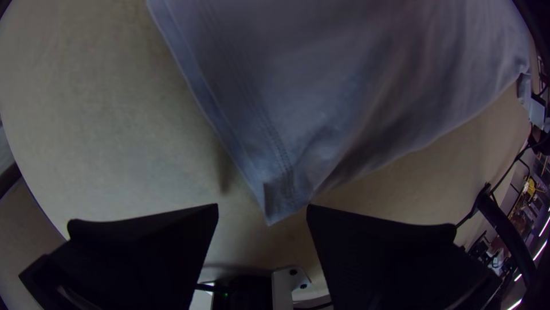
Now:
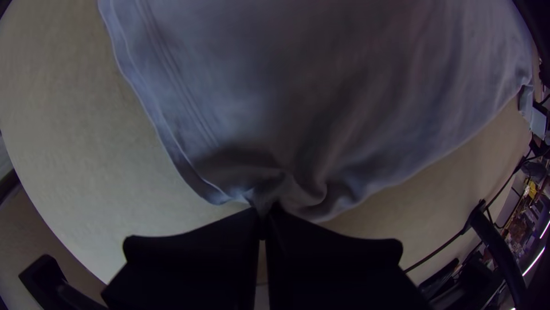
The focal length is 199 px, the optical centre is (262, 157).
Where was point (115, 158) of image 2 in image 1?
[134, 123]
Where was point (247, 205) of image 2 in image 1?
[280, 169]
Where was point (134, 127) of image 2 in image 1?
[161, 84]
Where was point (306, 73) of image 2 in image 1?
[341, 37]
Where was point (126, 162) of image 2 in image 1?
[146, 126]
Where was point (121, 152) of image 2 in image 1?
[142, 114]
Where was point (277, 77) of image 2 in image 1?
[316, 37]
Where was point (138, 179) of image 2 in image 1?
[159, 145]
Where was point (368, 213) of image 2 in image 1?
[392, 182]
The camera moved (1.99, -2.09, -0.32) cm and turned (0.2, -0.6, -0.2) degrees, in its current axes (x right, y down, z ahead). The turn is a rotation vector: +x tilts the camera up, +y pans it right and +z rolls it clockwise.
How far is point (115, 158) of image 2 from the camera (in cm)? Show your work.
Same point in image 1: (134, 123)
Lens distortion: too large to triangulate
Depth: about 10.2 cm
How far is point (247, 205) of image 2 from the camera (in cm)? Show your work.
Same point in image 1: (280, 169)
Lens distortion: small
With the camera's turn undone = (280, 169) rotated by (-0.2, 0.6, 0.2) degrees = (282, 170)
Shift in x = 282 - 247 = 35 px
Pixels from centre = 282 - 262 = 20 px
Depth = (focal length * move right - pixels from centre * move ahead) / shift = (199 * 1.99 - 20 * (-0.32)) / 35 = (396.01 - (-6.4)) / 35 = 402.41 / 35 = 11.5 cm
